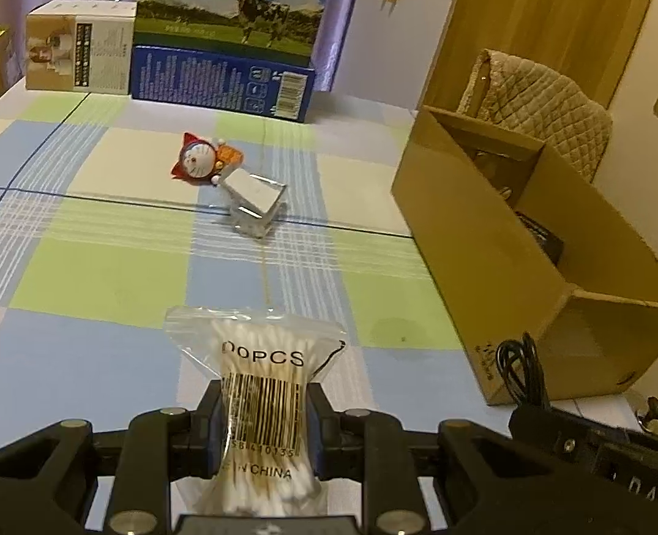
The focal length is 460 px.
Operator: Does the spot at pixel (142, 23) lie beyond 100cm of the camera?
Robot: no
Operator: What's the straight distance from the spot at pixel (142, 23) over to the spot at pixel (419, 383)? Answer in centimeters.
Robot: Straight line: 60cm.
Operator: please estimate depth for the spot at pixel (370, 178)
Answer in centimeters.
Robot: That's 63cm.
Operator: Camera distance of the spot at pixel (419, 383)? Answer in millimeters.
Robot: About 367mm from the camera.
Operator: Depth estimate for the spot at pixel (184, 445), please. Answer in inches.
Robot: About 4in.
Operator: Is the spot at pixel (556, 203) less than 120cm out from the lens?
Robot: yes
